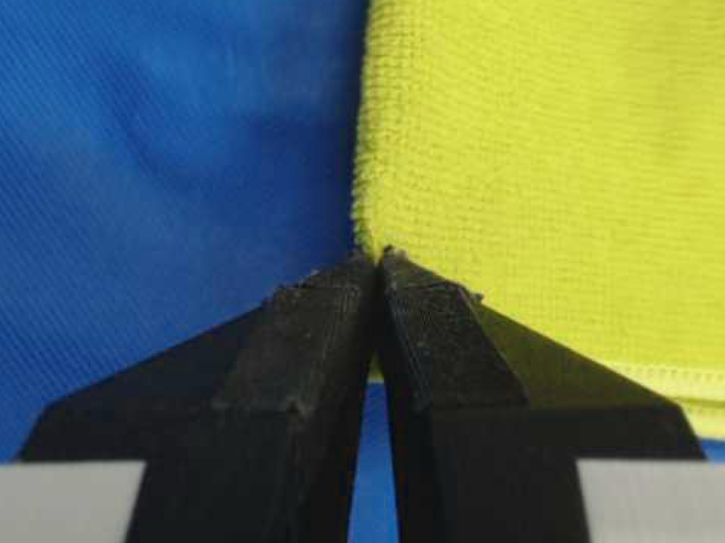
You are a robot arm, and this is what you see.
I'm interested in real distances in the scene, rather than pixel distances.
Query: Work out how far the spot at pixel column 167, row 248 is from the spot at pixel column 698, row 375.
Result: 10.6 cm
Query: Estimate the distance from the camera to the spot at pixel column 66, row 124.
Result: 18.6 cm
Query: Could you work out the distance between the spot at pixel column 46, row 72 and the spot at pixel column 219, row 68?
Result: 3.3 cm
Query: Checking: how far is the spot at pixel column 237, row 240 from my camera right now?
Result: 19.2 cm
